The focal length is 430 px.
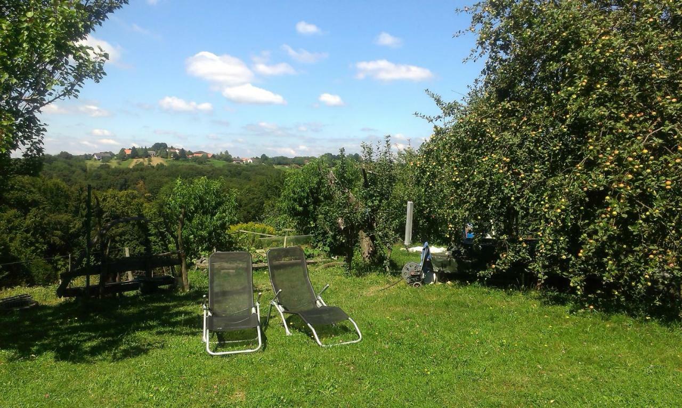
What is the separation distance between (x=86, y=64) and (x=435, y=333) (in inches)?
236

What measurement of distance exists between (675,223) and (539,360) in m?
2.29

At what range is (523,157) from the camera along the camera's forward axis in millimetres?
6645

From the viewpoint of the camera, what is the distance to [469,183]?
24.0 feet

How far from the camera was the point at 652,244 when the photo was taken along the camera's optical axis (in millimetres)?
5422

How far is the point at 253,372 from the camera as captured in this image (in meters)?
4.55

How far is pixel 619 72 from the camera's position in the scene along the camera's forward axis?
19.0 ft

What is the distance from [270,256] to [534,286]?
5171 mm

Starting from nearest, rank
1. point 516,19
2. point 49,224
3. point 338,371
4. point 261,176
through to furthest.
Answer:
1. point 338,371
2. point 516,19
3. point 49,224
4. point 261,176

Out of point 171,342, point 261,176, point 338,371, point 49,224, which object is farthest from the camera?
point 261,176

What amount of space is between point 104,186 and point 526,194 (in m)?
31.4

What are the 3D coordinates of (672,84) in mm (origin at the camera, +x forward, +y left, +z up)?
(5516, -4227, 1521)

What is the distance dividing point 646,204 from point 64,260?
23.1 meters

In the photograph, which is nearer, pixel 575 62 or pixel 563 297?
pixel 575 62

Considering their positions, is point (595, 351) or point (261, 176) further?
point (261, 176)

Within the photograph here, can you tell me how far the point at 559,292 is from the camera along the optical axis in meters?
7.98

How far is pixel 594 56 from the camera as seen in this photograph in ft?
18.7

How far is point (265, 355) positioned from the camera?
5.05 m

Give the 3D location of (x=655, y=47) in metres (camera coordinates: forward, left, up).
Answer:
(5.47, -3.98, 1.98)

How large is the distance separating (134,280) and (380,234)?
5469 mm

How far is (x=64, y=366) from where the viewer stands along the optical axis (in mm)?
4766

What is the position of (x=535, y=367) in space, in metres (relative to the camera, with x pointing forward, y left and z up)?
(4.62, -2.08, -1.74)

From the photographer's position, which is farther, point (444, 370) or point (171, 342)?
point (171, 342)
